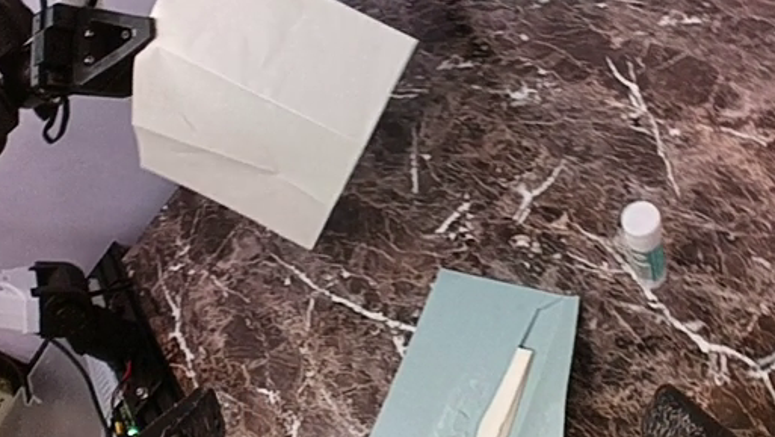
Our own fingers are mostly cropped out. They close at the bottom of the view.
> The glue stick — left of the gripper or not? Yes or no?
no
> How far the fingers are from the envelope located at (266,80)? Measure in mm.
301 millimetres
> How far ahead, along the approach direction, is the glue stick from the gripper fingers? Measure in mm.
175 millimetres
